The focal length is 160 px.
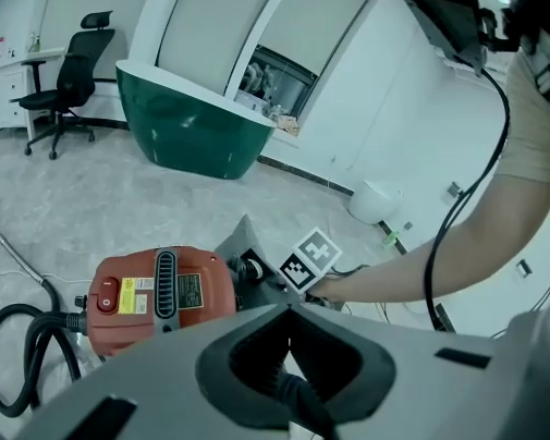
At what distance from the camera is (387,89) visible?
1407 millimetres

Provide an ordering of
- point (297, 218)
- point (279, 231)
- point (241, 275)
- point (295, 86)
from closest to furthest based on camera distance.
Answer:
point (241, 275) → point (279, 231) → point (297, 218) → point (295, 86)

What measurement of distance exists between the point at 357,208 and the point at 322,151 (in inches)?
32.06

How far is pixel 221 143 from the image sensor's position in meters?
1.046

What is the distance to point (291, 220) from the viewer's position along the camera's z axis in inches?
50.53

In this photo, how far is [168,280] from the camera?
213 mm

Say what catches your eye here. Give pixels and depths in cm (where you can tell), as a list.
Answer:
- office chair [69, 74]
- round red vacuum cleaner [157, 297]: 19.1 cm

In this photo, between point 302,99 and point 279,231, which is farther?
point 302,99

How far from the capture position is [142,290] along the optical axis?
21.3 cm

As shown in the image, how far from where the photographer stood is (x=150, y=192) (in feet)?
2.928

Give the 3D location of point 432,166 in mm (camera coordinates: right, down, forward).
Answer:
(1946, -697, 1504)

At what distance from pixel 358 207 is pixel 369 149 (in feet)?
2.819

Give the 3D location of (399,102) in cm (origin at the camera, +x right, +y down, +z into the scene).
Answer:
(152.8, -149.9, 150.9)

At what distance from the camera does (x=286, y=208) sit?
1.390 meters

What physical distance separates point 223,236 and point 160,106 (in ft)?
2.831

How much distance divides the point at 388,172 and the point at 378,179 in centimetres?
17.7

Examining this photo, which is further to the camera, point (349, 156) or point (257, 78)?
point (349, 156)

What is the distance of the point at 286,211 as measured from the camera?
53.21 inches
